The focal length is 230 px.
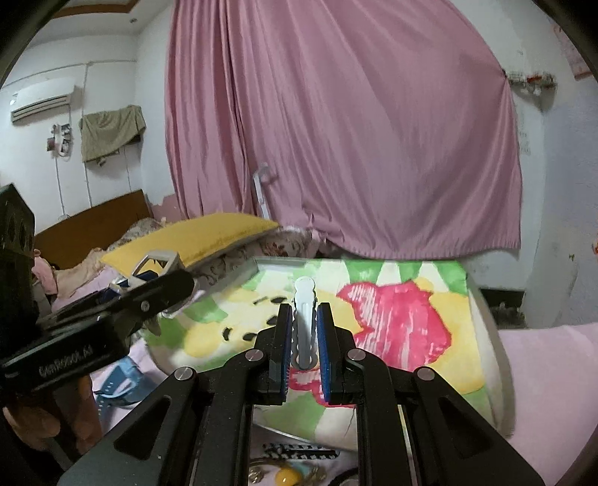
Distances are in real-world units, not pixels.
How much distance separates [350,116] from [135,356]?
4.028ft

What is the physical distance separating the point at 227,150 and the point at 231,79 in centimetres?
50.0

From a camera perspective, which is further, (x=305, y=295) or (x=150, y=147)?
(x=150, y=147)

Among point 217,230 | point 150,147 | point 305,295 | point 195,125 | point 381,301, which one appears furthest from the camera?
point 150,147

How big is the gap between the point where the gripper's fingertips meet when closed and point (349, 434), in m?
0.11

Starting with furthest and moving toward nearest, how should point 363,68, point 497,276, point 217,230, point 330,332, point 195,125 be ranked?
1. point 195,125
2. point 497,276
3. point 363,68
4. point 217,230
5. point 330,332

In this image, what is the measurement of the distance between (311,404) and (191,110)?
1881mm

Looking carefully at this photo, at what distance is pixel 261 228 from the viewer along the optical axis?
86.7cm

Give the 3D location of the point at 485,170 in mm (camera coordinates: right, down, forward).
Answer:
(918, -405, 811)

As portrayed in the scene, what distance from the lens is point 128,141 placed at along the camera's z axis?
5.545ft

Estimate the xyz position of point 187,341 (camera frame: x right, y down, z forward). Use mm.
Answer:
(-138, 109, 241)

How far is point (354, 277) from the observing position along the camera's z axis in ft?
1.05

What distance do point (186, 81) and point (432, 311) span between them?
6.614 ft

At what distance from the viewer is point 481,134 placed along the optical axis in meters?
0.74

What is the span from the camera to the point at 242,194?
147.7cm

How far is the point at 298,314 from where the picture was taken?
0.12m

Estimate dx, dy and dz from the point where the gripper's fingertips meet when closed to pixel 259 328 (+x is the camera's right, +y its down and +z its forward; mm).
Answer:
(-51, 56, 136)

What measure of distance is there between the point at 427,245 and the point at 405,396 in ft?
4.08

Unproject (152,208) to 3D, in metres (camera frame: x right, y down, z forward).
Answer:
(-1.672, -0.498, 2.173)

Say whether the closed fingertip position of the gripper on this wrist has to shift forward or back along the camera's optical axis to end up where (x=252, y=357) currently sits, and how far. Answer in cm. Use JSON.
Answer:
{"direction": "back", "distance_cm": 5.5}

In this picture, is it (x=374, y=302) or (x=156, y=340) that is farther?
(x=374, y=302)

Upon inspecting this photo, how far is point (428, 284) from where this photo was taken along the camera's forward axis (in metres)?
0.27

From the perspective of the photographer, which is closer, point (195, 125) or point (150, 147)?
point (195, 125)

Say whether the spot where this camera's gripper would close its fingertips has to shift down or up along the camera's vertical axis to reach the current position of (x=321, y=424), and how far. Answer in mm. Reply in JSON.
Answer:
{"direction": "down", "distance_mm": 99}

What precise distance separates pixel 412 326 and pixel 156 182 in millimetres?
2500

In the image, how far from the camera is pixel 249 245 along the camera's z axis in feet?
2.72

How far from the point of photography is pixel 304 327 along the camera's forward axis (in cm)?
11.6
